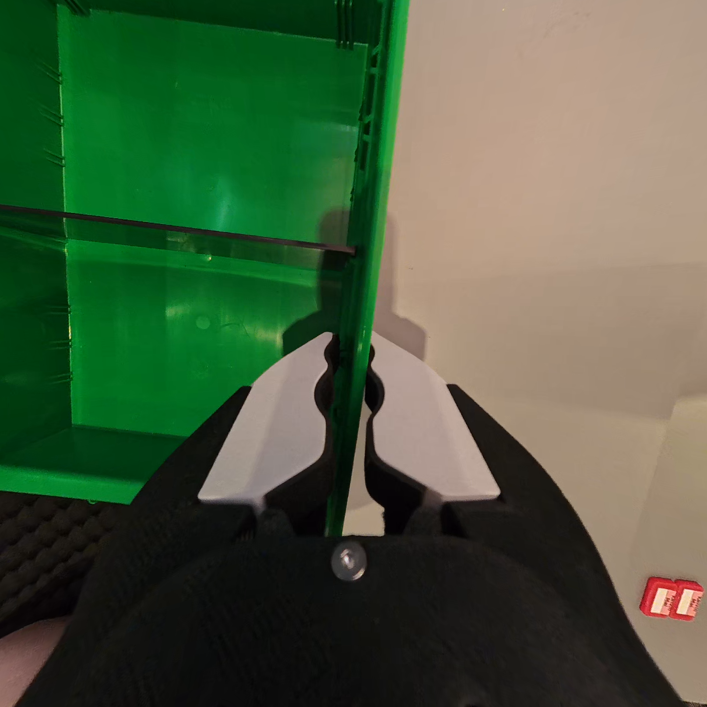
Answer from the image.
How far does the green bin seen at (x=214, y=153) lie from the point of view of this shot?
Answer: 7.1 in
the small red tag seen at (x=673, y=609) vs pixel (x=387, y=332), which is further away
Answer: the small red tag seen at (x=673, y=609)
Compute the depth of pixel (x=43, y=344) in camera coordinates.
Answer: 7.1 in
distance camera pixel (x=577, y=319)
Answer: 7.9 in
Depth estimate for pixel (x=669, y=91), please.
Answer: 7.1 in
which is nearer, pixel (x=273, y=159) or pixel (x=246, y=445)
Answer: pixel (x=246, y=445)
